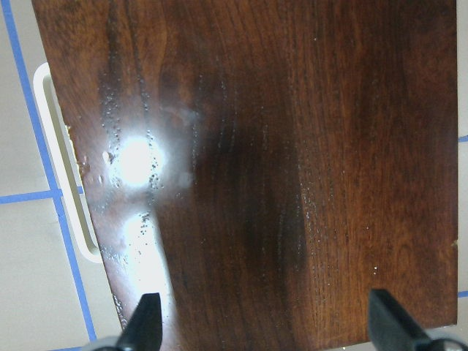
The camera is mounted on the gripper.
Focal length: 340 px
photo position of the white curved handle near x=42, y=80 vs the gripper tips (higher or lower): higher
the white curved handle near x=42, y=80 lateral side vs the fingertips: left
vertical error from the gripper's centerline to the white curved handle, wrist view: 4.7 inches up
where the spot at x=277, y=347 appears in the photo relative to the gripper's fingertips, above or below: below
